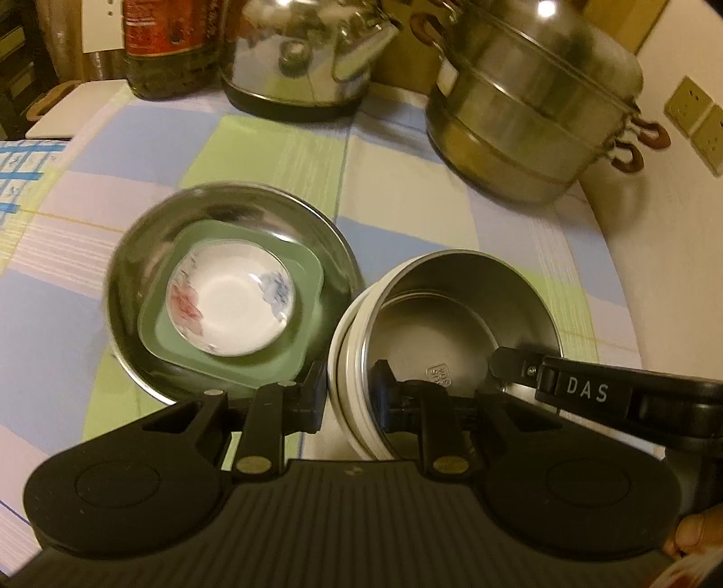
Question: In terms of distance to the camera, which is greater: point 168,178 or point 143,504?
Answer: Point 168,178.

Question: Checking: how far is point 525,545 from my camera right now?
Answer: ~3.6 centimeters.

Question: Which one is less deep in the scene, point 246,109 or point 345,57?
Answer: Point 345,57.

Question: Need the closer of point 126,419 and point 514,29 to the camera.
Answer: Point 126,419.

